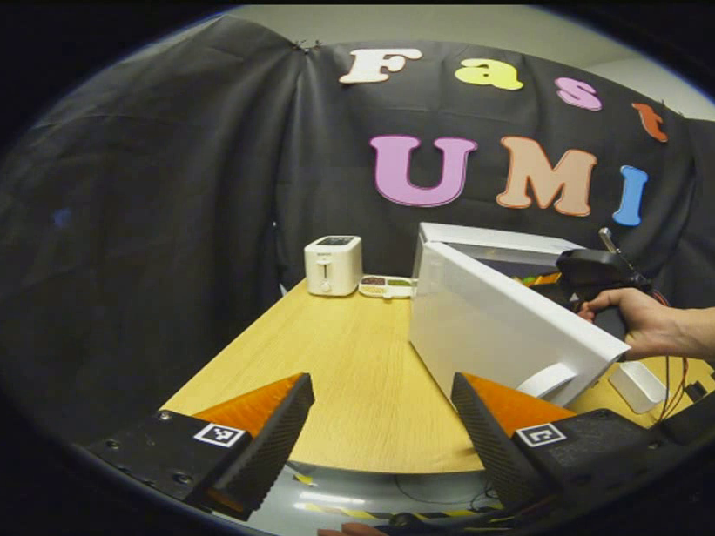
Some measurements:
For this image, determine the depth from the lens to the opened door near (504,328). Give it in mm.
228
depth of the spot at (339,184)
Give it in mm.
814
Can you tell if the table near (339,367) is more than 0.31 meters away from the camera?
yes
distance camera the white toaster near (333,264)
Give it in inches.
26.8
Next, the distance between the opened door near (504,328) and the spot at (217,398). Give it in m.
0.386
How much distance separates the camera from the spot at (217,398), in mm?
324
